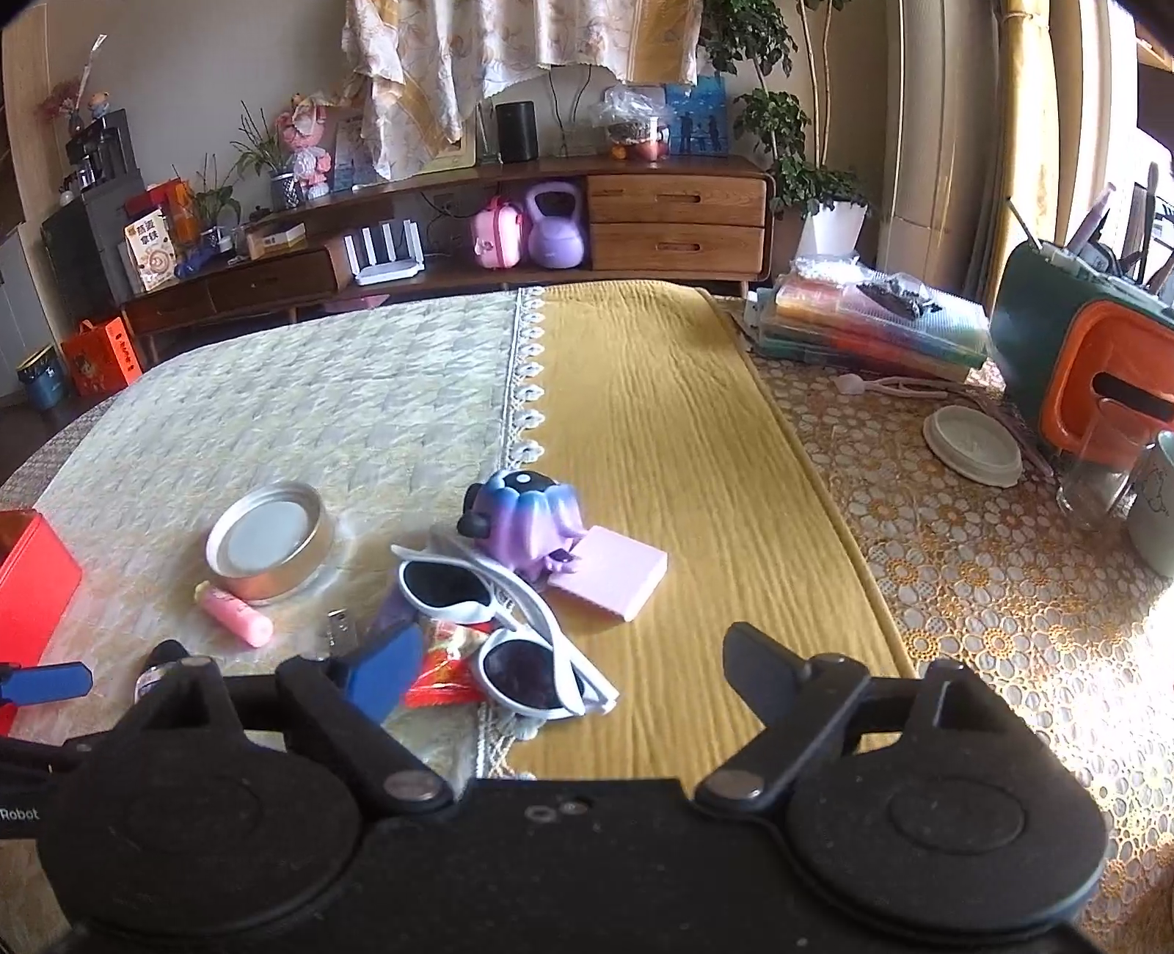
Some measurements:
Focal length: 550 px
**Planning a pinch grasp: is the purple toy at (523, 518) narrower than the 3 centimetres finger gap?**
No

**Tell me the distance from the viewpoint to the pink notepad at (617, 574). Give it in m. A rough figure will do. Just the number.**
0.24

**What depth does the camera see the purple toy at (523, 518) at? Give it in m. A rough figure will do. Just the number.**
0.23

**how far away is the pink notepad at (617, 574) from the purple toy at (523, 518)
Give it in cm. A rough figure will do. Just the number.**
5

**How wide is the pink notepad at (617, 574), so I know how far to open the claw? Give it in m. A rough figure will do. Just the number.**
0.04

